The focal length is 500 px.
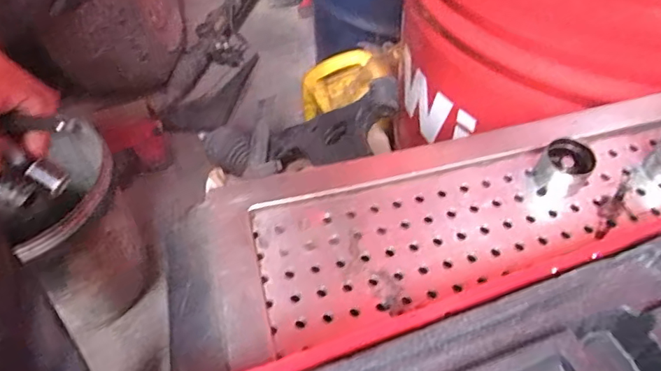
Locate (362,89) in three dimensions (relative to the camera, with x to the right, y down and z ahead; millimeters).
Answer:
(65, -195, 1017)

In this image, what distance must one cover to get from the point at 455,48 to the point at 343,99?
478mm

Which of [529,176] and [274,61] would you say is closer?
[529,176]

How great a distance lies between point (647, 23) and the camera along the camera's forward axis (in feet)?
1.450

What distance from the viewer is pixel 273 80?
141.7 cm

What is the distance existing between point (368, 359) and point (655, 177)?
0.814 ft

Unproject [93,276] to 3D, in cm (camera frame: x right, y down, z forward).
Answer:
(-40.3, 15.4, 86.1)

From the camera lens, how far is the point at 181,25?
154.2 cm

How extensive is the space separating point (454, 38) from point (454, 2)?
4.2 cm

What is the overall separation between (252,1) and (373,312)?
1.558 meters

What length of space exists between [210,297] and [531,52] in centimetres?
38.7

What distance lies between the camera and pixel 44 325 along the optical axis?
1.917 ft

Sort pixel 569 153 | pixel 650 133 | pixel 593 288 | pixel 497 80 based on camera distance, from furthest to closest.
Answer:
pixel 497 80 > pixel 650 133 > pixel 569 153 > pixel 593 288

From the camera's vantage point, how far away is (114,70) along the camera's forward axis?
109.2 centimetres

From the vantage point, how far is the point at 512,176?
349 mm

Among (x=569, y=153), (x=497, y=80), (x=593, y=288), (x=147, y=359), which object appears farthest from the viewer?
(x=147, y=359)

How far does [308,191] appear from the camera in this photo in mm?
346

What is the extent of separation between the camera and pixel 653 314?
0.847 ft

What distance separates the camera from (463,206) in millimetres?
338

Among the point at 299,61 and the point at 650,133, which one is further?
the point at 299,61

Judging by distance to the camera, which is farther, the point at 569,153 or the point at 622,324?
the point at 569,153

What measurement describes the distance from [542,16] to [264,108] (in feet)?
2.141

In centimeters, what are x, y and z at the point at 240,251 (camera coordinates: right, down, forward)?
(-5.5, 4.1, 31.2)
